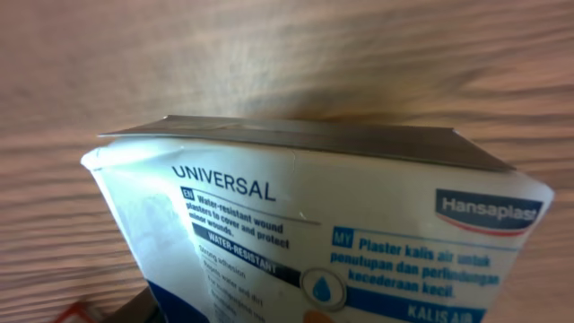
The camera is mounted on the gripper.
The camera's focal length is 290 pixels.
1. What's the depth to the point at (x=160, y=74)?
13.3 cm from the camera.
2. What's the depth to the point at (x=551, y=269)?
14.9 cm from the camera.
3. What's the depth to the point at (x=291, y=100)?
13.4 cm from the camera.
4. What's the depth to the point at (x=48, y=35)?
13.0 cm from the camera.
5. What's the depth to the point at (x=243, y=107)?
13.5 cm from the camera.
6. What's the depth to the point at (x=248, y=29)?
12.8 cm from the camera.
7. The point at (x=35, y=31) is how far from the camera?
Maybe 13.0 cm.
